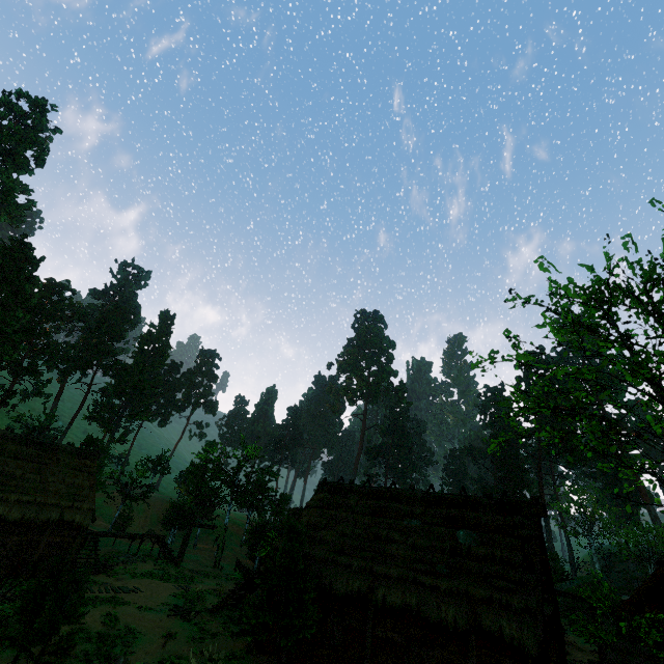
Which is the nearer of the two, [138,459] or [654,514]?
[654,514]

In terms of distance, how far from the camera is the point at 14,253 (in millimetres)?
43000

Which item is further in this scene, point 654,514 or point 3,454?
point 654,514

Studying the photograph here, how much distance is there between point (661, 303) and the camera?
1034 centimetres

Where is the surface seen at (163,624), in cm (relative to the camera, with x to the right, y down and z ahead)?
(-867, 1502, 1708)

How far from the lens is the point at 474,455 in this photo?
230 feet

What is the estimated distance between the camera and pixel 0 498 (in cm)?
2034

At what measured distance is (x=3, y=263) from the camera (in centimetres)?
4225

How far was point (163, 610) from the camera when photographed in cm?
1872

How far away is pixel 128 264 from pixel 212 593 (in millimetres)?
67885

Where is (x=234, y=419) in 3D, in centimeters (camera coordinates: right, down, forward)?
(-2233, 2018, 7644)

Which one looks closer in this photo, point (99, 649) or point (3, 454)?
point (99, 649)

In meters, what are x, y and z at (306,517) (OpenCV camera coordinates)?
(-1.47, 10.74, 19.25)

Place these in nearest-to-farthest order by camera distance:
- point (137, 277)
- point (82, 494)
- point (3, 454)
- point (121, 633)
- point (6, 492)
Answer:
point (121, 633) < point (6, 492) < point (3, 454) < point (82, 494) < point (137, 277)

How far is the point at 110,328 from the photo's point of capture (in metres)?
58.7

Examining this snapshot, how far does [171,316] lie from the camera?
69.1 metres

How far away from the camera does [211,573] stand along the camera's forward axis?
31047 millimetres

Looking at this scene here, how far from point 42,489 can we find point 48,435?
35414 mm

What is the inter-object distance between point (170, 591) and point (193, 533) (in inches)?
1333

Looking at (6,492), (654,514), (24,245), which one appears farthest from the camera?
(654,514)

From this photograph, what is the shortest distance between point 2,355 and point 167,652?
44.1 metres

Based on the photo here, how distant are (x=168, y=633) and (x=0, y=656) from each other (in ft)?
20.7

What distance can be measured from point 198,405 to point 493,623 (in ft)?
222
